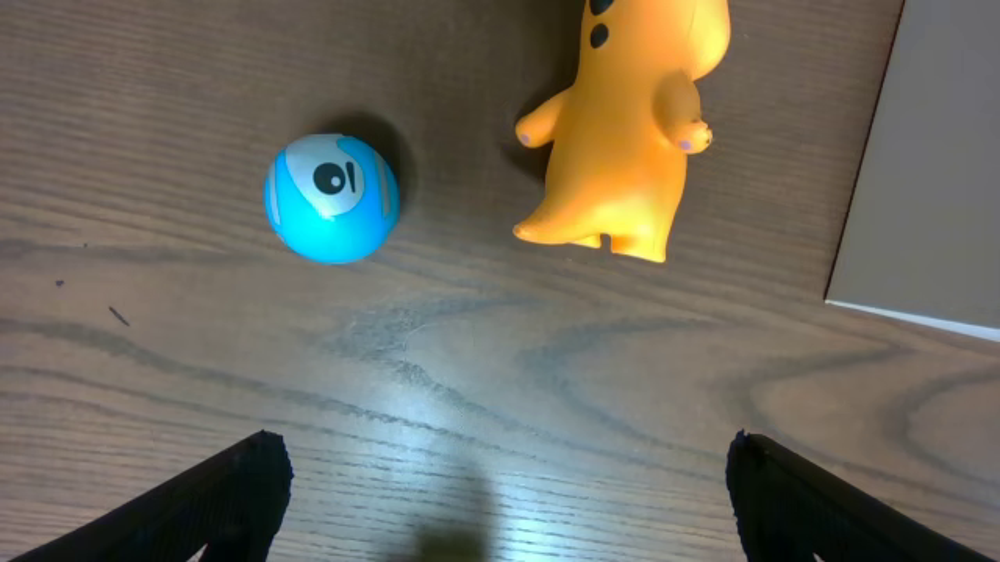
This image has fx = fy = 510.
Q: If you guide a person facing the camera toward the blue ball by clock directions, with 12 straight ahead, is it closer to 9 o'clock or 3 o'clock?
A: 3 o'clock
Q: From the wrist camera's view, if the gripper slides left, is it moving toward or away from the yellow toy?
A: away from
Q: Turned upside down, would this picture show the yellow toy on the gripper's left?
A: yes
Q: Which thirds line would the blue ball have to cross the centre of the frame to reach: right or left?
A: right
